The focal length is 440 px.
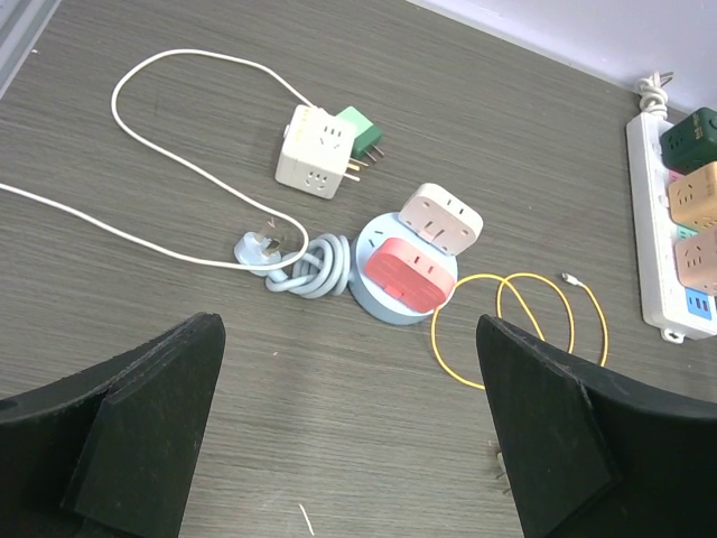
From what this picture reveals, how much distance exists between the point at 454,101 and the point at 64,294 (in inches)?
17.68

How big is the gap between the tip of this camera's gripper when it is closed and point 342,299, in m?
0.243

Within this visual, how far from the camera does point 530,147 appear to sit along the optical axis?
1.766ft

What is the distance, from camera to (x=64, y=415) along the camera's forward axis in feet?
0.225

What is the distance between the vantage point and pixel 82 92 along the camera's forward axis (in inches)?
15.28

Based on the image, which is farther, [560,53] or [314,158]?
[560,53]

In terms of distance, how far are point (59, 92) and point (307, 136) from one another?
0.733ft

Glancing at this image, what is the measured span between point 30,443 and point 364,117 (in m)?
0.423

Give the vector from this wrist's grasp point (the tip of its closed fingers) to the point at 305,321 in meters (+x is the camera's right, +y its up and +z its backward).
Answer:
(-0.043, -0.024, -0.226)

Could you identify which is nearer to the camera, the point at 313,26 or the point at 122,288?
the point at 122,288

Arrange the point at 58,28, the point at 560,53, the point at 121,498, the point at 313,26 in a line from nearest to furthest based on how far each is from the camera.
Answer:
the point at 121,498 < the point at 58,28 < the point at 313,26 < the point at 560,53

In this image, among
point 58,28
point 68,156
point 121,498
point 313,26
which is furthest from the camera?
point 313,26

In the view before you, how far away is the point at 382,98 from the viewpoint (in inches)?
19.43

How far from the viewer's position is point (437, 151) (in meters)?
0.490

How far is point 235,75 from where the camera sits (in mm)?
444

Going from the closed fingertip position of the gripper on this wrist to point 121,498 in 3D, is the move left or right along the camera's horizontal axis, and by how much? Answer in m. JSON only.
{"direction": "left", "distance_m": 0.043}

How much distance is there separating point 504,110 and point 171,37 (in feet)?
1.273

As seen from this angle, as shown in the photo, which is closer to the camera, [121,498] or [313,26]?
[121,498]

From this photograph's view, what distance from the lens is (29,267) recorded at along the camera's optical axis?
326mm

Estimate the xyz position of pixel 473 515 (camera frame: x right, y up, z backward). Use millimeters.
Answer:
(93, -200, -358)

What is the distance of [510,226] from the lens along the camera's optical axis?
0.482m

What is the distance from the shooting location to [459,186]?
0.481 m

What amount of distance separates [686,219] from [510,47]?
0.315m

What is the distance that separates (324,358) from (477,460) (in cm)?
15.9

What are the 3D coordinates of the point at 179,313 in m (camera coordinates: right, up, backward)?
(-0.142, -0.033, -0.347)

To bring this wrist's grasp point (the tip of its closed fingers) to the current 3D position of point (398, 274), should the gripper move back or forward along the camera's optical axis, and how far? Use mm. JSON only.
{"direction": "forward", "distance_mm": 190}

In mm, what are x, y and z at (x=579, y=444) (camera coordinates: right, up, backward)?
(41, -32, -82)
